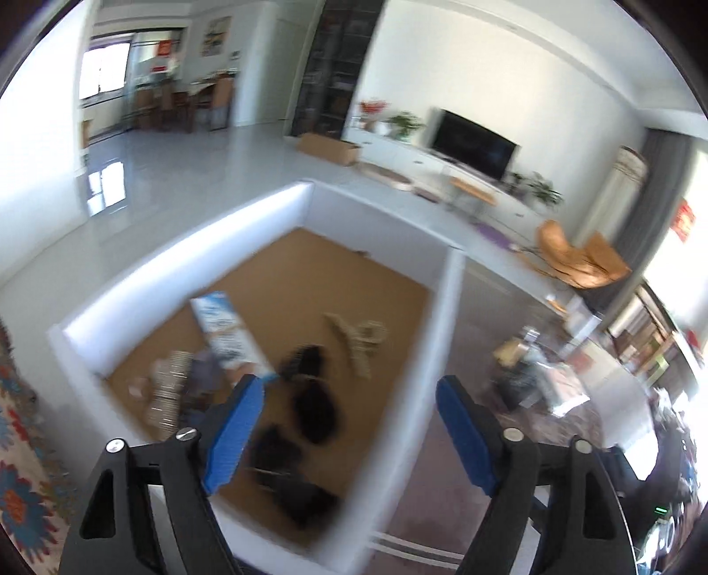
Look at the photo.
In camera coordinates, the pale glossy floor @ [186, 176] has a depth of one hundred ninety-one centimetres.
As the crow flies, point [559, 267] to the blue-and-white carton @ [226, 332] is two hundred nineteen centimetres.
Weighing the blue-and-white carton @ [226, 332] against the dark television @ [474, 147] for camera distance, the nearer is the blue-and-white carton.
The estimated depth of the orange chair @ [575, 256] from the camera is one hundred fifty-five centimetres.
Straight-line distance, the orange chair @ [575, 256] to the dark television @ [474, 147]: one hundred fifty-four centimetres.
